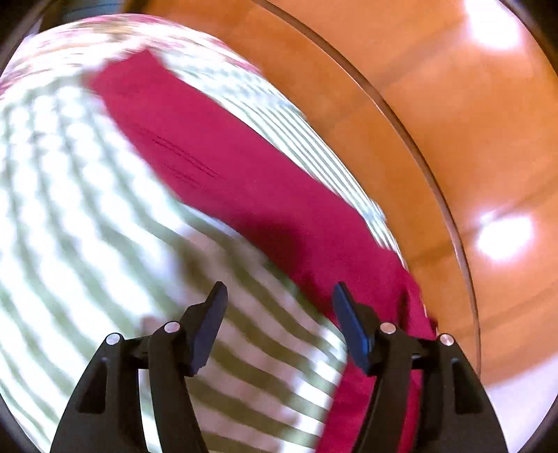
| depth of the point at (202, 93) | 0.211 metres |
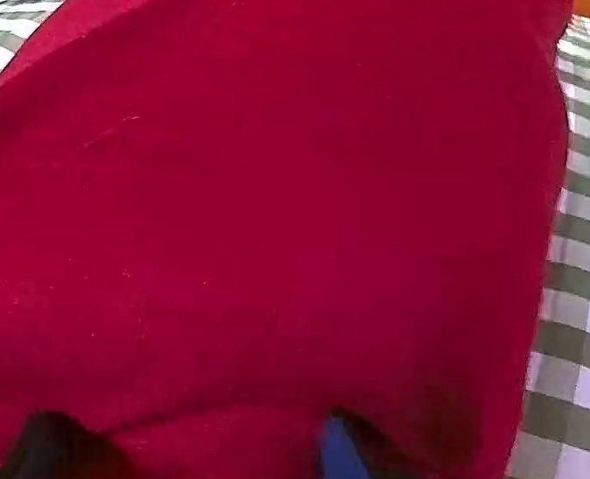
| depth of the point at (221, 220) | 0.138 metres |
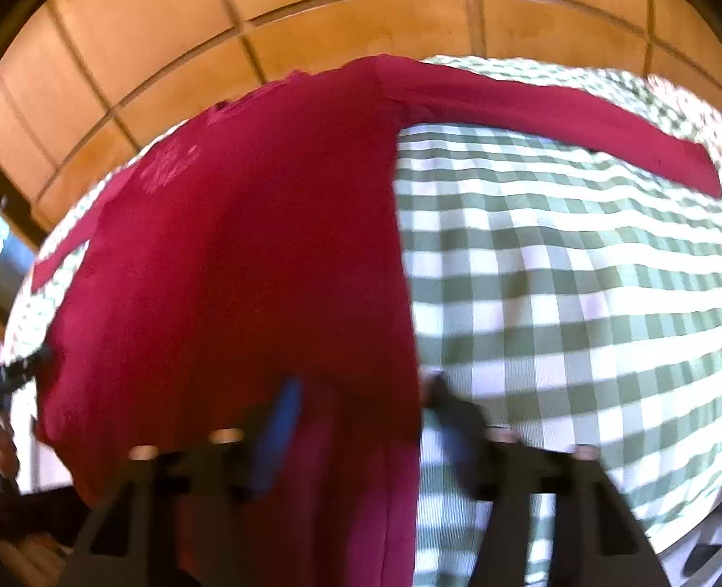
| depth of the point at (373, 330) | 0.129 metres |
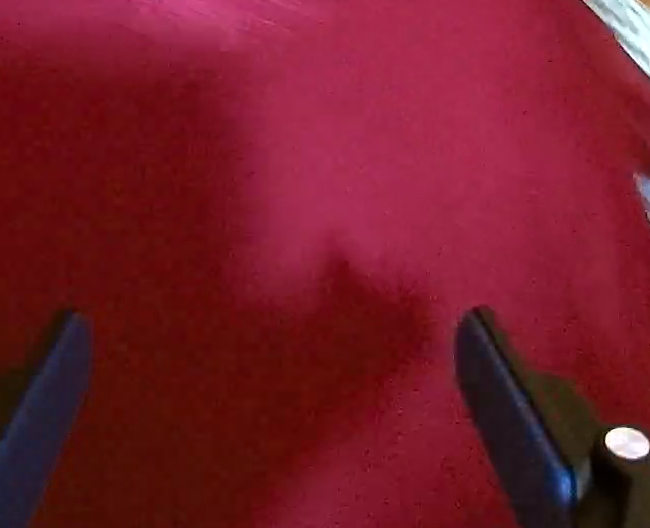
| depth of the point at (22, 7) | 0.175 metres |
